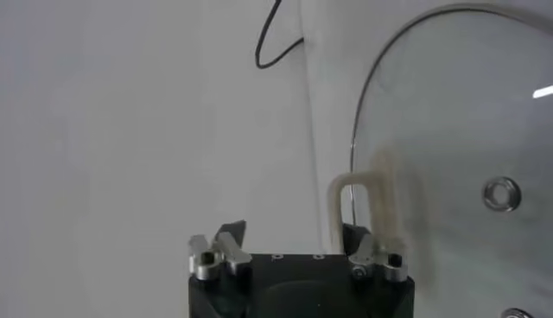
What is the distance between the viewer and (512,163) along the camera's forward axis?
0.423ft

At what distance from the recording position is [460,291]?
0.168 meters

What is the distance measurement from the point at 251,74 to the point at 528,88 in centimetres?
48.8

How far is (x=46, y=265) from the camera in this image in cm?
52.3

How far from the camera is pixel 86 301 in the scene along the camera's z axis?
20.81 inches

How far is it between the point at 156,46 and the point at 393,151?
490mm

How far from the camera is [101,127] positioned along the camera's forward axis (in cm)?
52.6

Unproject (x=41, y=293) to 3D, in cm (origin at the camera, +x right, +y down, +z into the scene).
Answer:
(-43.9, 24.7, 52.4)

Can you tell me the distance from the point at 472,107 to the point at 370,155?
0.424ft

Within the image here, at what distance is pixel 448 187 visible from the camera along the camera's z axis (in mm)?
170

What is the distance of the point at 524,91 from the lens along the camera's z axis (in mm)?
121

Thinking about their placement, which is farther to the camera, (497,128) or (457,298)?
(457,298)

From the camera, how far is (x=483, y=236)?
14.9cm

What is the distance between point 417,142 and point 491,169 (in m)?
0.060

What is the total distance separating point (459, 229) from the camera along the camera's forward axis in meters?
0.165

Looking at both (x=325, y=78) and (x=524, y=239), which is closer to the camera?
(x=524, y=239)

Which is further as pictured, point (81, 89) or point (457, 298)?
point (81, 89)

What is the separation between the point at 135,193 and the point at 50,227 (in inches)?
6.55

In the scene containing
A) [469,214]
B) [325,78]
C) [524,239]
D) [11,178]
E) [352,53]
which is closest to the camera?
[524,239]

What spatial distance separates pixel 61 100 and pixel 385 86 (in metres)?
0.567

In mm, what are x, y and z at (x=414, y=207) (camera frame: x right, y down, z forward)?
(100, 35, 207)

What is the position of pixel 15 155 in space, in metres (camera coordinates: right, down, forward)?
(-0.483, -0.008, 0.517)

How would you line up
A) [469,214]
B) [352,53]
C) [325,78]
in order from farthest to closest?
[325,78], [352,53], [469,214]
